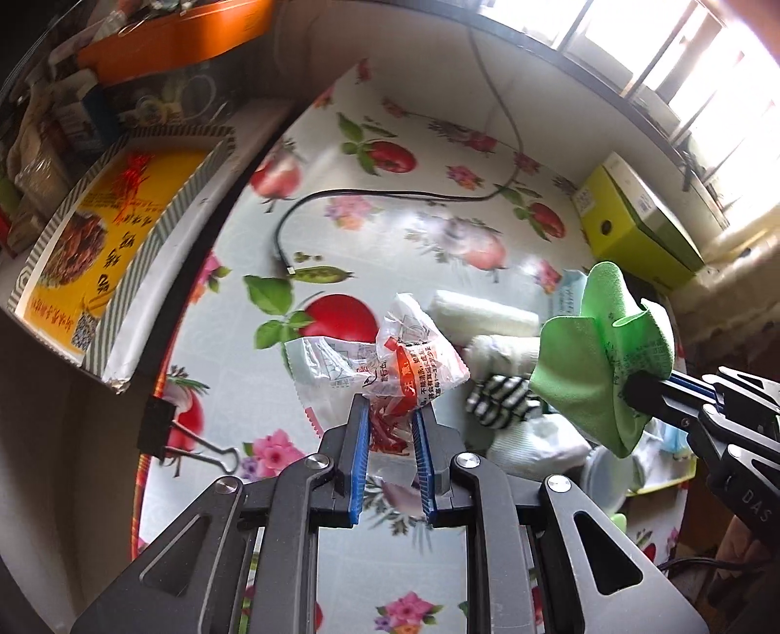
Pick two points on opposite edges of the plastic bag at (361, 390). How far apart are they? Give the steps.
True span ≈ 6.9 cm
Edges: (307, 414), (455, 351)
Span in pixels = sqrt((455 - 307)^2 + (414 - 351)^2) = 161 px
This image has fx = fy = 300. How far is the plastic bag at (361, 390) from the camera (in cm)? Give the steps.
Depth = focal length * true span / span in pixels = 300 * 6.9 / 161 = 12.9 cm
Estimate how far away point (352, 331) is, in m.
0.253
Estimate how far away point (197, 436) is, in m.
0.191
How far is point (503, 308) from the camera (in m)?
0.257
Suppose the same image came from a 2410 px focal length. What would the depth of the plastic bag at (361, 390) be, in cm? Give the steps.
Depth = focal length * true span / span in pixels = 2410 * 6.9 / 161 = 103.3 cm
